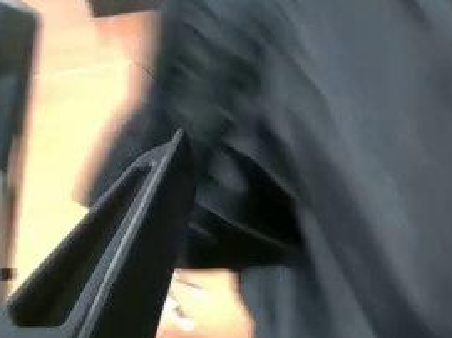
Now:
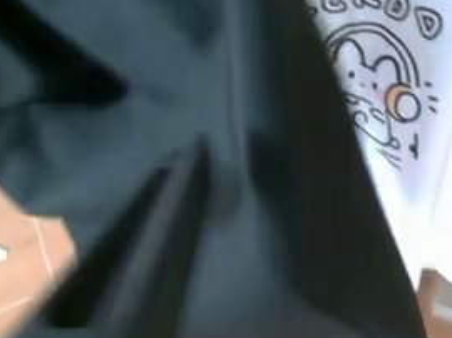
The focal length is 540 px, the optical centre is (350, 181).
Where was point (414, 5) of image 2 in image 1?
out of view
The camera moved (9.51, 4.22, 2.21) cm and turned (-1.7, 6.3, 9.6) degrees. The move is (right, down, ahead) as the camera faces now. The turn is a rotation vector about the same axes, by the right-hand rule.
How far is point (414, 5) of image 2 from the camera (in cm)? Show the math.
In image 1: out of view, so can't triangulate
Depth ≈ 55.3 cm
